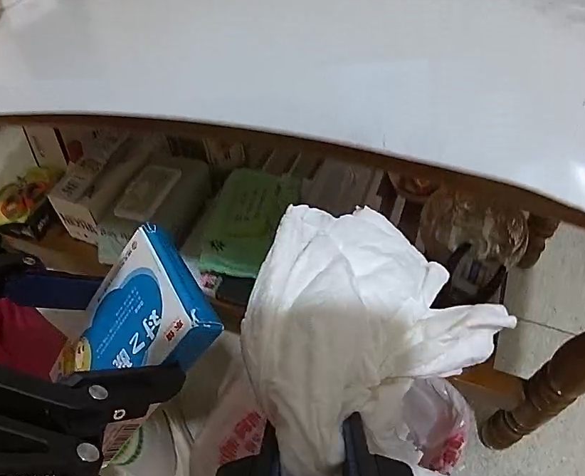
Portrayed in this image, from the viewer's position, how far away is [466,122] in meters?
0.175

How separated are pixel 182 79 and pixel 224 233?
31.2 centimetres

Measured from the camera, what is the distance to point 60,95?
24.0 centimetres

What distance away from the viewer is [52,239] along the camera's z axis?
62.6 cm

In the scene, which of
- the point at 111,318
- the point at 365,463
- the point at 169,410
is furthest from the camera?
the point at 169,410

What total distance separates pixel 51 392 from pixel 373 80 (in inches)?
7.32

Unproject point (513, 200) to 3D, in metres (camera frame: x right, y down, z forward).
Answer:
(0.091, -0.019, 0.167)

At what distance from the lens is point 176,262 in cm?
17.9

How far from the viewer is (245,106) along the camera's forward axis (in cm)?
19.9

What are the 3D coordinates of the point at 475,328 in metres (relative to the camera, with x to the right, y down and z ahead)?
(0.055, 0.026, 0.121)

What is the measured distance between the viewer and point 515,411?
1.433ft

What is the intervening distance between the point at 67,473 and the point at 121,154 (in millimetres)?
553

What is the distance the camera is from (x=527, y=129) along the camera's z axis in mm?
172

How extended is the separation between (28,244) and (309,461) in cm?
70.3

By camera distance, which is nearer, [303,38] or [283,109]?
[283,109]

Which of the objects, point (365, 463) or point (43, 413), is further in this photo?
point (43, 413)

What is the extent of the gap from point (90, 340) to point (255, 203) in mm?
364

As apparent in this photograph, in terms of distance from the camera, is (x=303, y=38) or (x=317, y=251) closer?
(x=317, y=251)

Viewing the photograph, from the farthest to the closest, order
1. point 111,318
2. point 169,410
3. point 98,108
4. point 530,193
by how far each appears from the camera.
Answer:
point 169,410 → point 98,108 → point 111,318 → point 530,193

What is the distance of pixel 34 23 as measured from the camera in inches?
14.56

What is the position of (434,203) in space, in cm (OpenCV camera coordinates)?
(18.1, -4.9, 54.5)

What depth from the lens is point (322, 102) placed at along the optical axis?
0.629 ft

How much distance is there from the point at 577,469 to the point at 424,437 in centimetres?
32.6
